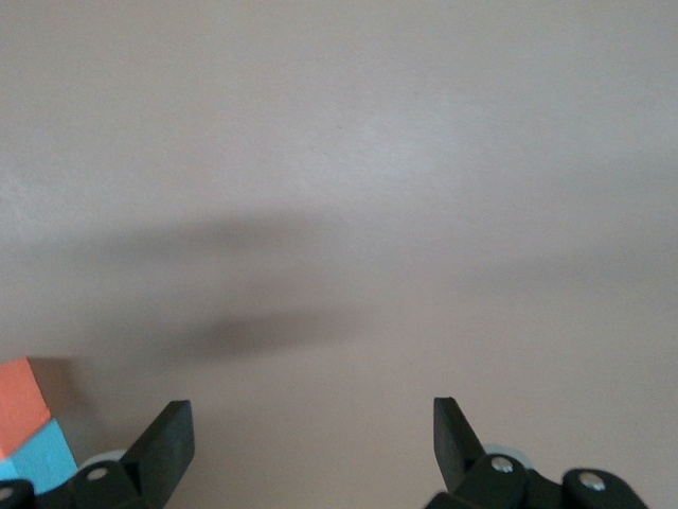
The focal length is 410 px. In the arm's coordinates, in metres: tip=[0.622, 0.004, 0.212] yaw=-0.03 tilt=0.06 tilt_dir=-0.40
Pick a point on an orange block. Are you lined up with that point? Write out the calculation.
Orange block: at (24, 413)
Where the gripper would land: (313, 289)
Error right in the picture ≈ -0.250 m
Error up in the picture ≈ -0.097 m
Picture right, in the arm's axes = (cos(yaw), sin(yaw)) = (cos(-0.03), sin(-0.03)) = (1.000, -0.030)
Picture up, in the arm's axes = (-sin(yaw), cos(yaw)) = (0.030, 1.000)
Move = error right × picture right + error up × picture up = -0.250 × (1.000, -0.030) + (-0.097) × (0.030, 1.000) = (-0.253, -0.089) m
Goal = tip + move = (0.622, 0.004) + (-0.253, -0.089) = (0.369, -0.085) m
Distance to move = √((-0.253)² + (-0.089)²) = 0.268 m
Lined up (within 0.02 m)? 0.268 ≥ 0.02, so no
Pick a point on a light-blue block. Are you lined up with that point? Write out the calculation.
Light-blue block: at (43, 461)
Where the gripper would land: (313, 289)
Error right in the picture ≈ -0.236 m
Error up in the picture ≈ -0.139 m
Picture right, in the arm's axes = (cos(yaw), sin(yaw)) = (cos(-0.03), sin(-0.03)) = (1.000, -0.030)
Picture up, in the arm's axes = (-sin(yaw), cos(yaw)) = (0.030, 1.000)
Move = error right × picture right + error up × picture up = -0.236 × (1.000, -0.030) + (-0.139) × (0.030, 1.000) = (-0.240, -0.132) m
Goal = tip + move = (0.622, 0.004) + (-0.240, -0.132) = (0.382, -0.128) m
Distance to move = √((-0.240)² + (-0.132)²) = 0.274 m
Lined up (within 0.02 m)? 0.274 ≥ 0.02, so no
